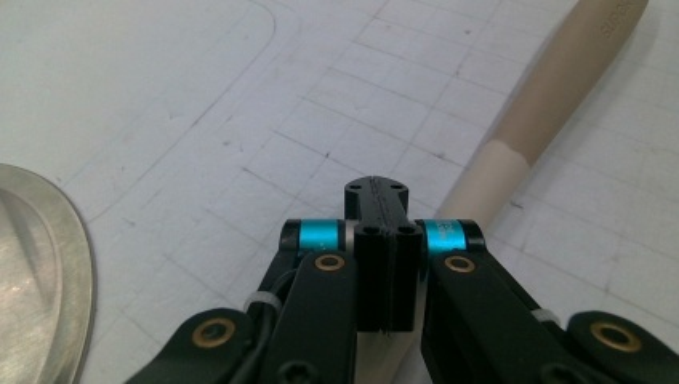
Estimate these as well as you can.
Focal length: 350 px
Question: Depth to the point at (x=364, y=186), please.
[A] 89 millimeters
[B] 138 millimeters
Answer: [A] 89 millimeters

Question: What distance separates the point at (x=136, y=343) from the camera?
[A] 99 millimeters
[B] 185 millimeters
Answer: [A] 99 millimeters

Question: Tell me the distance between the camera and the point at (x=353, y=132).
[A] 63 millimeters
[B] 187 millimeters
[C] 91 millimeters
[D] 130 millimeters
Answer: [D] 130 millimeters

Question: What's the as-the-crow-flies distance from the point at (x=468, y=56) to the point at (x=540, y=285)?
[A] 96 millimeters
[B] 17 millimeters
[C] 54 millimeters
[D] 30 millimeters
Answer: [A] 96 millimeters

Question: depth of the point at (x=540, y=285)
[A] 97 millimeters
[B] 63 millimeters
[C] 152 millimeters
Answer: [A] 97 millimeters

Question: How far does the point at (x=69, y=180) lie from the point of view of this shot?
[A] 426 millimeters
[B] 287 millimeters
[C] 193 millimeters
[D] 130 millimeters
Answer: [D] 130 millimeters

